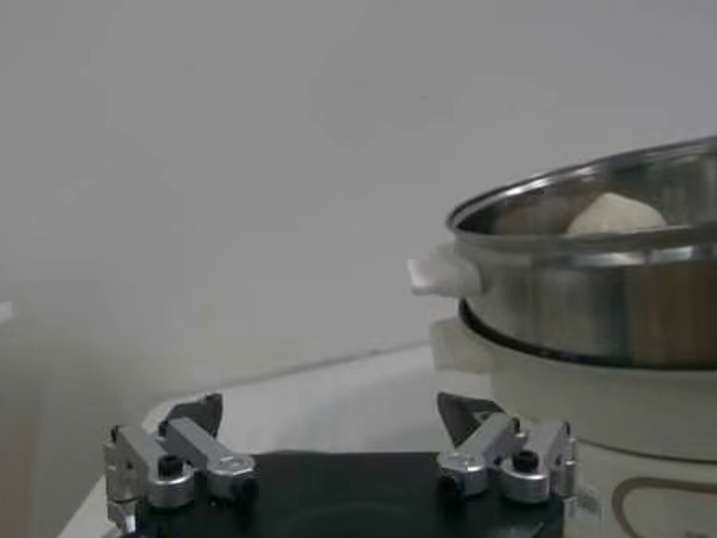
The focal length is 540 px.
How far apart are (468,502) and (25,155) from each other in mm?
736

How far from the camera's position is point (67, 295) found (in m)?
0.72

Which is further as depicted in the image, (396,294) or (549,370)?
(396,294)

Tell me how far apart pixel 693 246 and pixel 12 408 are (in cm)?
86.4

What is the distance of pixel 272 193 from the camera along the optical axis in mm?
704

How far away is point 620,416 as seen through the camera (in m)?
0.30

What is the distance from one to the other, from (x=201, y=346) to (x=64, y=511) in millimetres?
368

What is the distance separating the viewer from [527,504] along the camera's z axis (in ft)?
0.51

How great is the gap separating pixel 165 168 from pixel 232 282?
0.18 meters

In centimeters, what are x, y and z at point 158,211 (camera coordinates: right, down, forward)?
(-27.0, -7.8, 70.0)

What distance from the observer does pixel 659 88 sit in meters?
0.70

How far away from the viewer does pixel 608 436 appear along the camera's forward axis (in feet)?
1.01

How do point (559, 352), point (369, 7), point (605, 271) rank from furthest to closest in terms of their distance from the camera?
point (369, 7) → point (559, 352) → point (605, 271)

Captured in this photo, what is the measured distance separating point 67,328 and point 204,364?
0.20 m

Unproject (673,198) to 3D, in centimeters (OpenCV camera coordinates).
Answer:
(26.7, -6.0, 48.5)

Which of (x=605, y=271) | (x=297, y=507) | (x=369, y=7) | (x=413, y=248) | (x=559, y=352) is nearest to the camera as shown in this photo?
(x=297, y=507)

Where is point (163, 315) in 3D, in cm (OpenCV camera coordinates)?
(-27.6, 6.5, 73.3)

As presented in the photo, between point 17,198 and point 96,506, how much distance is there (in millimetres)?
424

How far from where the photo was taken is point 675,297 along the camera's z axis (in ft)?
0.88

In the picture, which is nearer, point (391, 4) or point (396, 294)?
point (391, 4)

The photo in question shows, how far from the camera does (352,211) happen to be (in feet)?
2.35

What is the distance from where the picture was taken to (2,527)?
79.6 centimetres

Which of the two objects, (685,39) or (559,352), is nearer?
(559,352)
